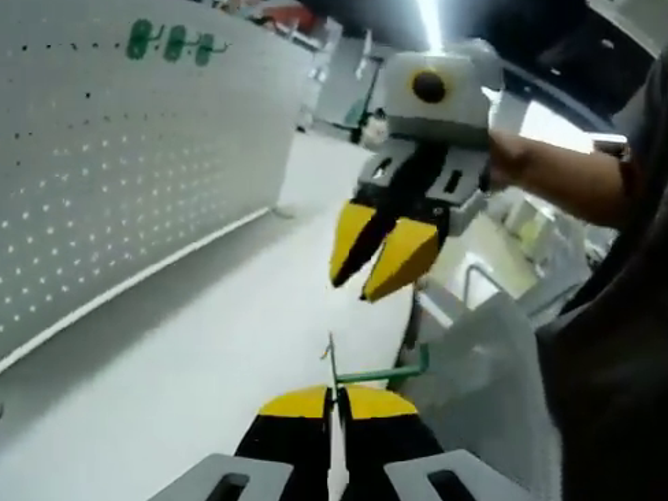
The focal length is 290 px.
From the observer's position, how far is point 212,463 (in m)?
0.049

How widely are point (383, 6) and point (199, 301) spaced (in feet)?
14.758

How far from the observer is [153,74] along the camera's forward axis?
23.0 cm

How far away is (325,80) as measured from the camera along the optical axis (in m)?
4.590

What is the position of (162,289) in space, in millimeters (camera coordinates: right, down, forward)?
(-241, 55, 355)

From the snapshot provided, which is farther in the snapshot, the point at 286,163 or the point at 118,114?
the point at 286,163

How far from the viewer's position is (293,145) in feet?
4.461

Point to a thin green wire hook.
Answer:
(385, 374)

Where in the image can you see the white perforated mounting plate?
[67,188]

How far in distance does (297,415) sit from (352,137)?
2417 mm

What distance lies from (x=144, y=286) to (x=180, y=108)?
0.245 m

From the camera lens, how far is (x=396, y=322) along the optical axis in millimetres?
456

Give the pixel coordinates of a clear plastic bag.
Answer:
(478, 366)

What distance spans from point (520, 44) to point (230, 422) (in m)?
4.576

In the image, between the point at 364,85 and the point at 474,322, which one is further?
the point at 364,85

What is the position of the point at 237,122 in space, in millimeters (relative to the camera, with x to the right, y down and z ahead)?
(-154, -204, 415)

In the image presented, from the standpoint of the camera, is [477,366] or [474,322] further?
[474,322]

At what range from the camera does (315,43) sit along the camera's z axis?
12.622ft

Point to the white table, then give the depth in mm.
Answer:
(163, 378), 250 mm

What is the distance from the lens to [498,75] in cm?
15.1

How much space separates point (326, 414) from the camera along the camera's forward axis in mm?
88
